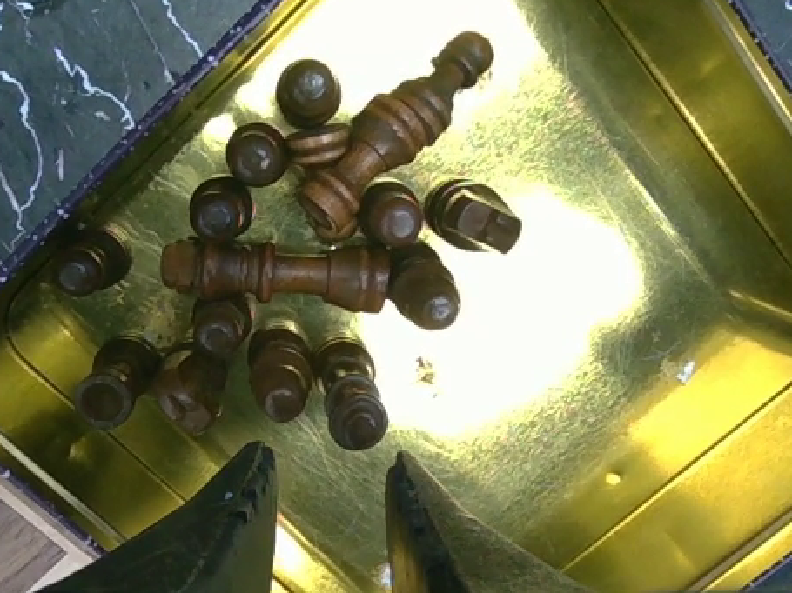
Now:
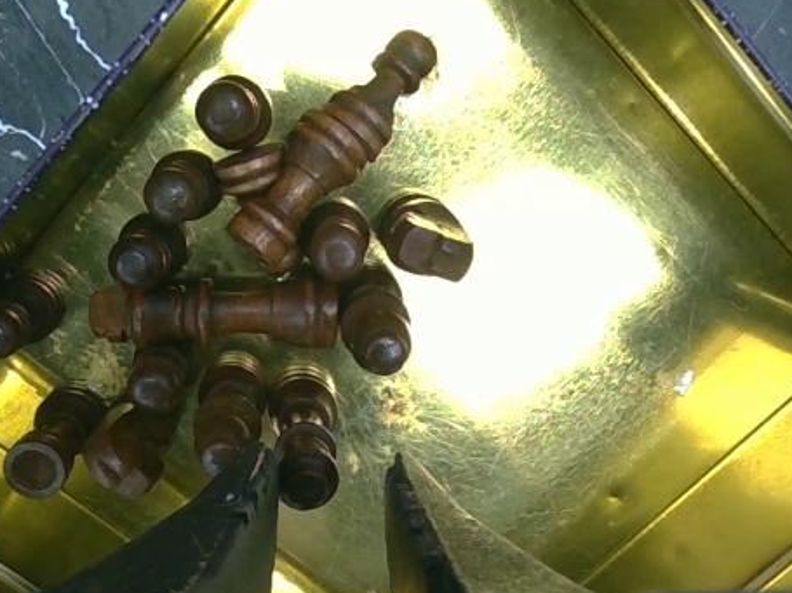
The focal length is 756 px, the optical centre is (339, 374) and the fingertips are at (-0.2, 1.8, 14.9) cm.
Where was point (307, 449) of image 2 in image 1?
[359, 395]
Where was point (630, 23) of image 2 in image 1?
[665, 41]
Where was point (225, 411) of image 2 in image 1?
[279, 363]
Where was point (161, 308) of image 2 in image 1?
[228, 263]
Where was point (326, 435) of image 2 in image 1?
[372, 387]
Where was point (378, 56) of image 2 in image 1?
[440, 53]
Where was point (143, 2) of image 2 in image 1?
out of view
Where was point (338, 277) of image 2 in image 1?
[396, 244]
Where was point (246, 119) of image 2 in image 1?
[326, 96]
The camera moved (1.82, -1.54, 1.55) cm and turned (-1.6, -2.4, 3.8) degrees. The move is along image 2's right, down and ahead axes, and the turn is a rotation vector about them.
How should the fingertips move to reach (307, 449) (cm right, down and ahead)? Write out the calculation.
Same point in image 1: (359, 395)
Lens distortion: small
Without the rotation = (359, 395) rotated by (1.6, 2.4, -3.8) degrees = (391, 371)
Disparity in x = 391 - 307 = 84 px
Pixels from centre = 391 - 339 = 52 px
Depth = (focal length · move right - pixels from centre · move ahead) / disparity = (756 · 1.82 - 52 · 1.55) / 84 = (1375.92 - 80.6) / 84 = 1295.32 / 84 = 15.4 cm
Right of the camera = (x - centre x) · depth / focal length = (307 - 339) · 15.4 / 756 = -0.7 cm
Down from the camera = (y - centre y) · depth / focal length = (449 - 374) · 15.4 / 756 = 1.5 cm
Offset = (right, down, depth) - fingertips = (-0.7, 1.5, 15.4) - (-0.2, 1.8, 14.9) = (-0.5, -0.3, 0.5) cm
Between the fingers? maybe
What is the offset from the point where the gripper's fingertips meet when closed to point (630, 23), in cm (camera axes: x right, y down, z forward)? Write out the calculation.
Same point in image 1: (665, 41)
Lens distortion: small
Without the rotation = (665, 41) rotated by (1.6, 2.4, -3.8) degrees = (683, -14)
Disparity in x = 683 - 630 = 53 px
Pixels from centre = 683 - 339 = 344 px
Depth = (focal length · move right - pixels from centre · move ahead) / disparity = (756 · 1.82 - 344 · 1.55) / 53 = (1375.92 - 533.2) / 53 = 842.72 / 53 = 15.9 cm
Right of the camera = (x - centre x) · depth / focal length = (630 - 339) · 15.9 / 756 = 6.1 cm
Down from the camera = (y - centre y) · depth / focal length = (23 - 374) · 15.9 / 756 = -7.4 cm
Offset = (right, down, depth) - fingertips = (6.1, -7.4, 15.9) - (-0.2, 1.8, 14.9) = (6.3, -9.2, 1.0) cm
Between the fingers? no
